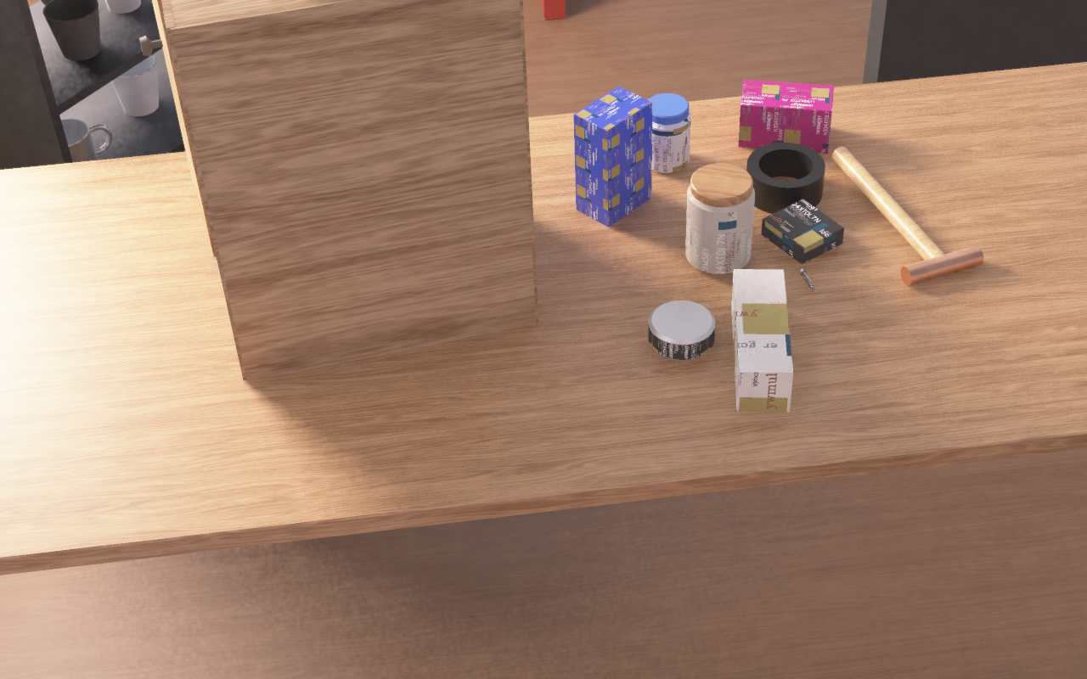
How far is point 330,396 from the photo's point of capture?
6.563 feet

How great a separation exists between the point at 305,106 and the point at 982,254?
0.928 meters

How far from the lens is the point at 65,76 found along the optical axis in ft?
8.459

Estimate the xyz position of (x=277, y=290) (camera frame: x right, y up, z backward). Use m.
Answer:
(-0.324, 0.059, -1.946)

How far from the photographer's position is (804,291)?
6.956ft

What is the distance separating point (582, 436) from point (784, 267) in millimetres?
417

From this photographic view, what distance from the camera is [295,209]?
1.876 m

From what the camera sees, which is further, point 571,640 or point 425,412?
point 571,640

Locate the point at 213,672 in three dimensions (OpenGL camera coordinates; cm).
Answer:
(-56.1, -56.7, -272.1)

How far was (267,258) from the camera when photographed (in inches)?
75.25

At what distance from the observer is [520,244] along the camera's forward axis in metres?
1.997

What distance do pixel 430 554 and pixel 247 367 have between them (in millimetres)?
971

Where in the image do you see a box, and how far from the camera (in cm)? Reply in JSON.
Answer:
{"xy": [613, 155], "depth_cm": 216.6}

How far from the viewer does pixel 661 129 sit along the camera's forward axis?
2.273 metres

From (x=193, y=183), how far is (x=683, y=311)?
0.772 meters

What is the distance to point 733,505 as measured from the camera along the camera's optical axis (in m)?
2.964

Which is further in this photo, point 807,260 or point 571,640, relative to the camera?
point 571,640

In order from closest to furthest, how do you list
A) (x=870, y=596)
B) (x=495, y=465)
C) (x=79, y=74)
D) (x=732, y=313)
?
(x=495, y=465) → (x=732, y=313) → (x=79, y=74) → (x=870, y=596)
